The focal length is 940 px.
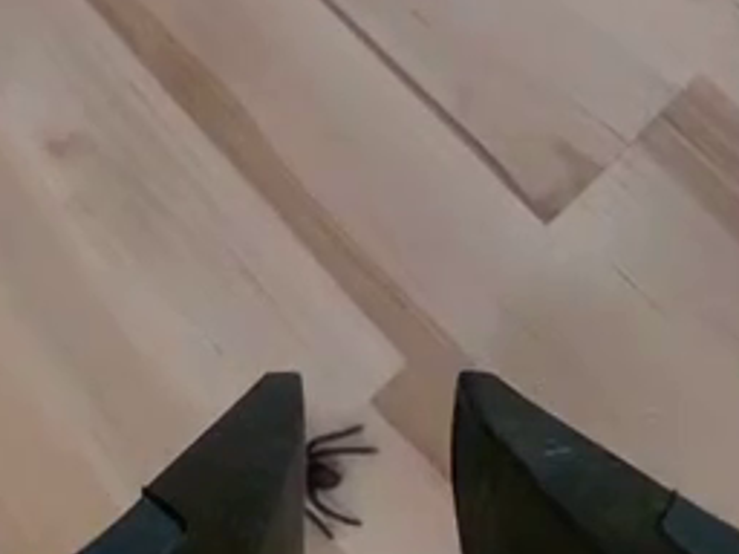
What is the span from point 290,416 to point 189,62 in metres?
0.161

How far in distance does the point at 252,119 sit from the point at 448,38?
2.03 inches

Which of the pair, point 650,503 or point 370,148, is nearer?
point 650,503

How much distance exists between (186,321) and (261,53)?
0.069 metres

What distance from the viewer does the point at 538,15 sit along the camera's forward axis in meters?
0.204

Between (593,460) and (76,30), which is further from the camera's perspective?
(76,30)

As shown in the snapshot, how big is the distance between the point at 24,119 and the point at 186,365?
3.28 inches

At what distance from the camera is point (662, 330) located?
0.645 ft

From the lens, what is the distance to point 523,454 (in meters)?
0.086

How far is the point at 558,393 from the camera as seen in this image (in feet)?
0.671

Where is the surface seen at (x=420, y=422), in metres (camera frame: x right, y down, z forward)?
(0.011, 0.033, 0.216)

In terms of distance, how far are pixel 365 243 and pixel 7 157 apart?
109 millimetres

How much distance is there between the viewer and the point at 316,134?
22.3cm

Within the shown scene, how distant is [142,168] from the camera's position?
0.789 feet

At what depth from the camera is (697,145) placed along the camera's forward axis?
0.193 m

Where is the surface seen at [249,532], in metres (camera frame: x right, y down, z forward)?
(-0.009, 0.019, 0.069)

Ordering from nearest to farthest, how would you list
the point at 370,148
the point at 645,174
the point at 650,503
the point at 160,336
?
the point at 650,503 < the point at 645,174 < the point at 370,148 < the point at 160,336

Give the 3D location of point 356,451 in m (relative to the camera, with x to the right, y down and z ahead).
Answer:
(-0.003, 0.041, 0.221)

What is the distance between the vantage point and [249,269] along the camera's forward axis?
0.755 feet

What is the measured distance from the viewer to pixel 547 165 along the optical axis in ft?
0.669

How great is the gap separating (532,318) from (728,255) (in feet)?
0.135

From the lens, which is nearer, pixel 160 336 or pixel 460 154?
pixel 460 154

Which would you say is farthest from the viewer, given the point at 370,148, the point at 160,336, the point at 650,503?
the point at 160,336
